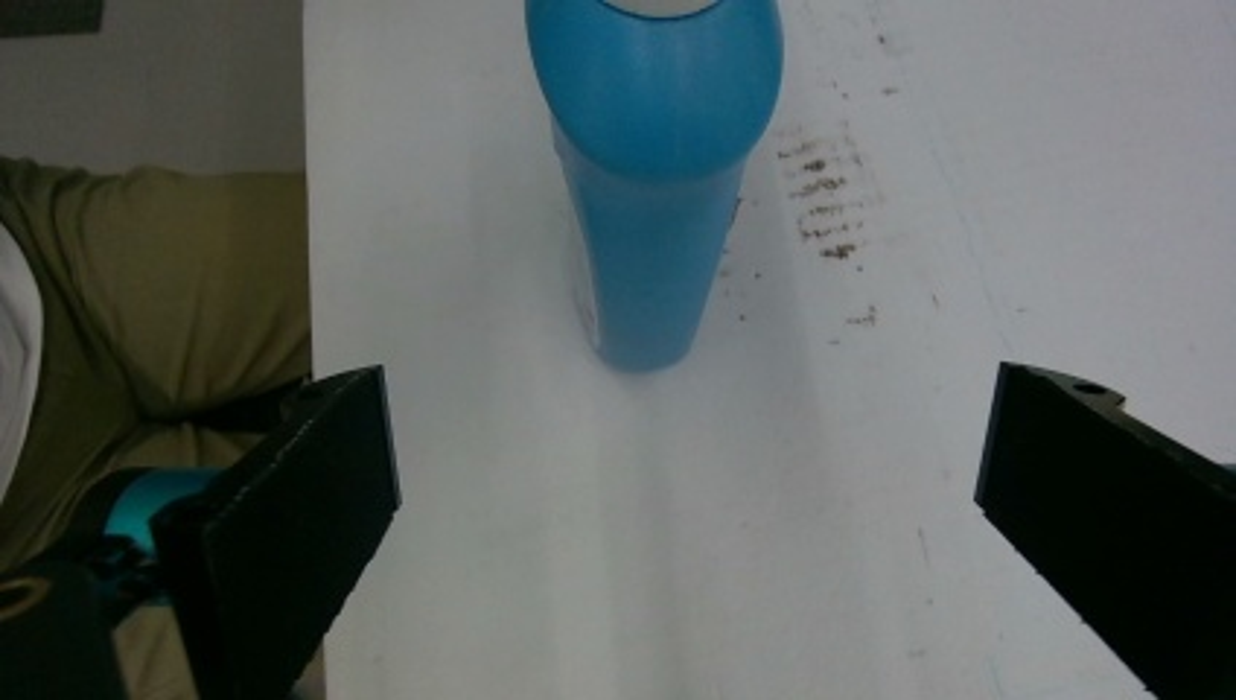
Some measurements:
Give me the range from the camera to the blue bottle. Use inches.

4.5 inches

